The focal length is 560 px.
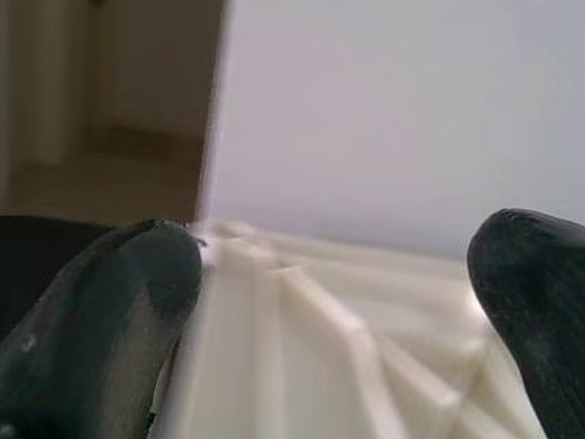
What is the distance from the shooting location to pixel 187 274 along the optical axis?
9.3cm

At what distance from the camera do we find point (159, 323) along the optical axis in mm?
83

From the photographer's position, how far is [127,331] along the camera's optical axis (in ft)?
0.233

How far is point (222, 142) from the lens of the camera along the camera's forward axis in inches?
25.09

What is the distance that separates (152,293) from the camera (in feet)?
0.261

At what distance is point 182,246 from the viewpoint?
9.3 cm

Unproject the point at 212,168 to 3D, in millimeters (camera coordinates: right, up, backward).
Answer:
(-92, 59, -643)

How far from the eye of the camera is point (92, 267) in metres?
0.071

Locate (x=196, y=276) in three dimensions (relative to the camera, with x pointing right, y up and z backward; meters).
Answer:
(-0.017, -0.010, -0.098)

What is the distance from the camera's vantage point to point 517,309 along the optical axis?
85mm

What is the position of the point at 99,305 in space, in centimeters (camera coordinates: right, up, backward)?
(-2.4, -1.1, -6.8)

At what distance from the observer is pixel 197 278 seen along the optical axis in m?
0.098
